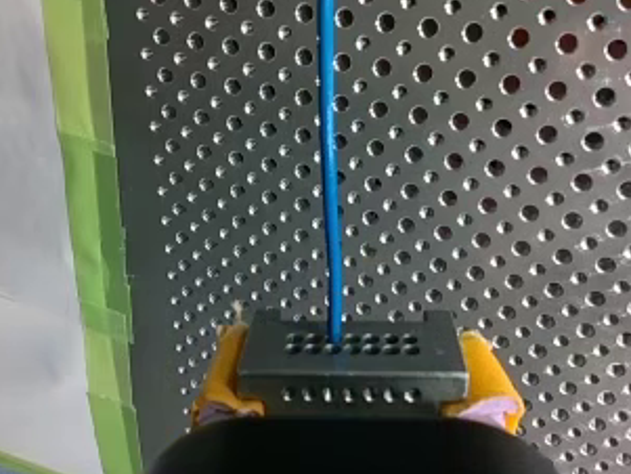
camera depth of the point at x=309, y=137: 333 millimeters
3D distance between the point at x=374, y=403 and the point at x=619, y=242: 231 millimeters
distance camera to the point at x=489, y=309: 339 millimeters
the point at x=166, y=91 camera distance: 352 millimeters
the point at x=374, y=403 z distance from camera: 111 millimeters
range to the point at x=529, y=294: 327 millimeters
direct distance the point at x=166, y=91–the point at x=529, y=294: 224 millimeters
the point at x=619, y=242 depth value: 297 millimeters
